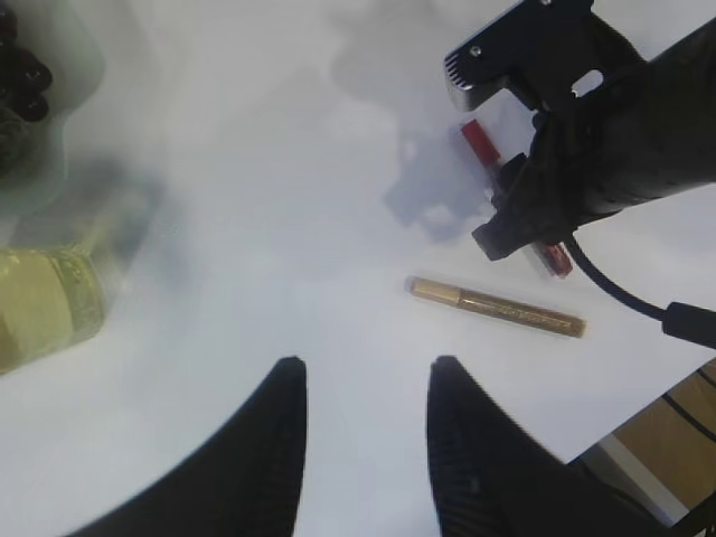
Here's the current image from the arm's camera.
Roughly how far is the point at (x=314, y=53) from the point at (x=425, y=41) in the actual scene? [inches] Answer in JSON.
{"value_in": 3.1}

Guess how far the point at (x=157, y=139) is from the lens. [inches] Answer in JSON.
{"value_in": 14.4}

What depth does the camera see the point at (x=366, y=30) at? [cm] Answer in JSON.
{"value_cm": 38.7}

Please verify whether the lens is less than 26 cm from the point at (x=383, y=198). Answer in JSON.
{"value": false}

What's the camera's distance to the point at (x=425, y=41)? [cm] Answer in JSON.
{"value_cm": 39.3}

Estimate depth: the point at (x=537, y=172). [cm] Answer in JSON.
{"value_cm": 26.4}

